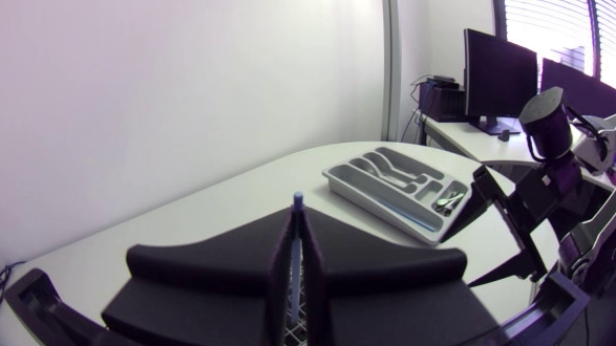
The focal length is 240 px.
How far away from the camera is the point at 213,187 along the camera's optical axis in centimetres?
70.7

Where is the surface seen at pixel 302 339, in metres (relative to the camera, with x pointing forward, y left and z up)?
(0.207, 0.003, -0.177)

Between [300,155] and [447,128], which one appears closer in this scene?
[300,155]

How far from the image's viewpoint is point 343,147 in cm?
94.5

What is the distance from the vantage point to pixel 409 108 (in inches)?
60.57

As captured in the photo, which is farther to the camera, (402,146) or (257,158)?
(402,146)

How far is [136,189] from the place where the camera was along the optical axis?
1.811ft

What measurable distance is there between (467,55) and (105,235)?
1.588m

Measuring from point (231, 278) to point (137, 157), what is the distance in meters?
0.668

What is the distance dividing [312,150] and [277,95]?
0.255 m

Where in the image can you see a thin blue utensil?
(297,202)

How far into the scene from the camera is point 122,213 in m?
0.532

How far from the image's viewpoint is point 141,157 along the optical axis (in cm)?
53.8

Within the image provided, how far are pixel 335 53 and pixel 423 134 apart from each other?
850 millimetres

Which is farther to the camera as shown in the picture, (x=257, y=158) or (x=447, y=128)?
(x=447, y=128)

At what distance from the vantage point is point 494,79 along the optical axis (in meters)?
0.897

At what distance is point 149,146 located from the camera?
54.7cm

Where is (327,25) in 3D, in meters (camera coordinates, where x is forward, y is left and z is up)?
(0.846, -0.090, 0.605)
